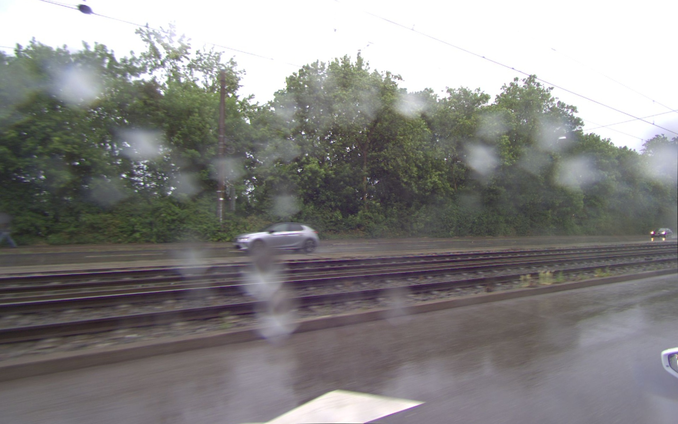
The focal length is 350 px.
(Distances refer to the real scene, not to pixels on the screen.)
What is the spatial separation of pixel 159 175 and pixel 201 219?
17.0ft

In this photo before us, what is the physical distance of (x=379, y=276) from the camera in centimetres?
845

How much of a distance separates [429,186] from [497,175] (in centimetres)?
1047

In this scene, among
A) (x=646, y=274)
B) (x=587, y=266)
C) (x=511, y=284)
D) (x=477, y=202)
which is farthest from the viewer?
(x=477, y=202)

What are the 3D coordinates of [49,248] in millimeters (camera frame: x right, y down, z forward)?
(-13361, 1497, 15936)

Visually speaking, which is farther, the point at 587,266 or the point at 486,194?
the point at 486,194

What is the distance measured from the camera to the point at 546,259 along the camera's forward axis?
12.4m

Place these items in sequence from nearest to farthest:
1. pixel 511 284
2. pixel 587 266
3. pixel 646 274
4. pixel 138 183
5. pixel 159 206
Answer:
pixel 511 284
pixel 646 274
pixel 587 266
pixel 159 206
pixel 138 183

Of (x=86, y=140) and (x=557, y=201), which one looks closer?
(x=86, y=140)

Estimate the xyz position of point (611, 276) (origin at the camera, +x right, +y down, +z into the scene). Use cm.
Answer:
(680, 151, 876)

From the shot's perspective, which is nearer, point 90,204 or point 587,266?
point 587,266

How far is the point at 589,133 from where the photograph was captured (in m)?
54.0

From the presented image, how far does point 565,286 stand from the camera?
24.9 feet

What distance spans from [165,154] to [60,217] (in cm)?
724

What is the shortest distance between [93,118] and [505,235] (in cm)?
3733

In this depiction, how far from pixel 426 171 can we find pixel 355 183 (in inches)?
315

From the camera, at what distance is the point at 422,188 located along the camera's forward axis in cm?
3271

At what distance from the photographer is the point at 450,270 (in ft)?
31.5

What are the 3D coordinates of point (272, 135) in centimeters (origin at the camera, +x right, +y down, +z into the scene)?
(-561, -613, 2815)

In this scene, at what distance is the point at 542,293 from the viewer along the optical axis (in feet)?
23.4

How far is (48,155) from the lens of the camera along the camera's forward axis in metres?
18.3

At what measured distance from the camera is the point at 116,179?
798 inches

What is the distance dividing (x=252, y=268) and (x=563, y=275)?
294 inches
